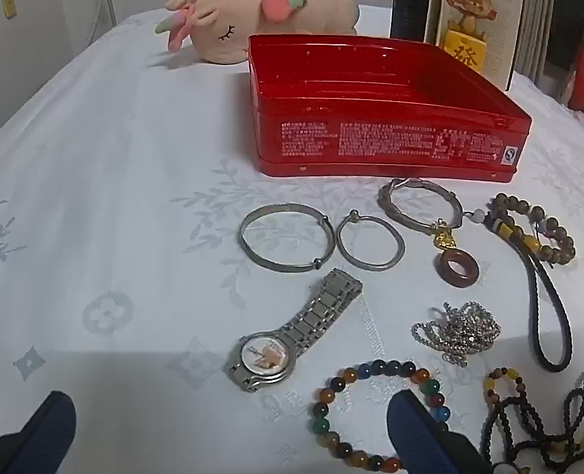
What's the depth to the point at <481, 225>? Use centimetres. ~27.5 cm.
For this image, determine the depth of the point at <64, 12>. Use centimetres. ~142.1 cm.
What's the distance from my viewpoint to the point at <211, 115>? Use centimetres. ~39.0 cm.
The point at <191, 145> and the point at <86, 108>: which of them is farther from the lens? The point at <86, 108>.
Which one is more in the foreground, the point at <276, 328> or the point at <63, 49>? The point at <276, 328>.
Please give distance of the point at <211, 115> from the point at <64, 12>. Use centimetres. ~178.8 cm.
